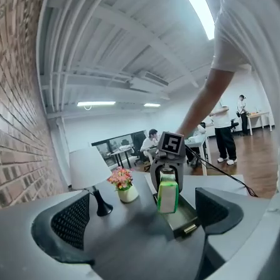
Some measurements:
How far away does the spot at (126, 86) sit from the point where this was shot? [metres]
Approximately 2.737 m.
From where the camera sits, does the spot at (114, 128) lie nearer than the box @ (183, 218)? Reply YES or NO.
NO
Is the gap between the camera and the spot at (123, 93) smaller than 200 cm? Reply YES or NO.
NO
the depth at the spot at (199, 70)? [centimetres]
That's 255.9 cm.
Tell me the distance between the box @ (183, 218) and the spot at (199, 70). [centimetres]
It comes to 404.0 cm.
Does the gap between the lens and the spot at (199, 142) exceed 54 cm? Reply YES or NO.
YES
